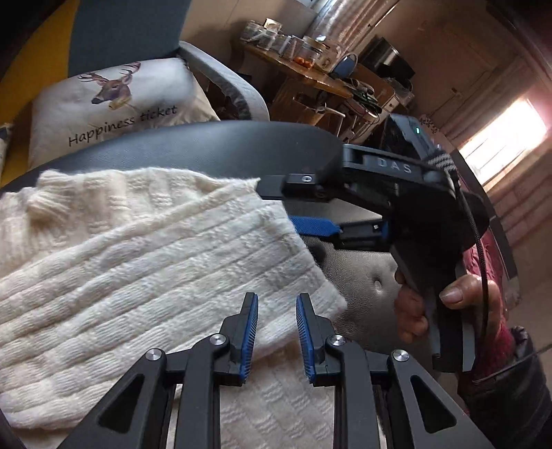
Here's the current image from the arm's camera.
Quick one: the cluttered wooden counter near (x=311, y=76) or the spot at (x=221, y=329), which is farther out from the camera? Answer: cluttered wooden counter near (x=311, y=76)
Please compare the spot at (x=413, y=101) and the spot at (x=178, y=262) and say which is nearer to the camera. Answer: spot at (x=178, y=262)
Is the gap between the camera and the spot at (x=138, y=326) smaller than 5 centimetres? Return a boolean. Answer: false
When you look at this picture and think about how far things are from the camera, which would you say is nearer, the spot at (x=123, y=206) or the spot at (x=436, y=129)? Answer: spot at (x=123, y=206)
